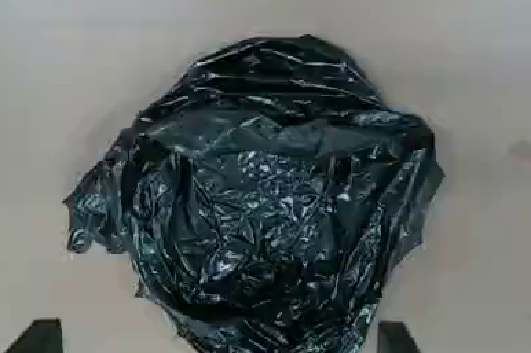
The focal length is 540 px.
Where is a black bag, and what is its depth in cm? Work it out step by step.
Location: (266, 194)
Opposite edges: (173, 321), (370, 83)
Size in the image = sqrt((370 - 173)^2 + (321 - 83)^2) = 309 px
Actual size: about 33.5 cm
Distance = focal length * actual size / size in the image = 540 * 33.5 / 309 = 58.5 cm
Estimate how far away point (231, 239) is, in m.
0.618
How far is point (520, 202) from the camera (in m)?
0.616
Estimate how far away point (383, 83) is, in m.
0.581
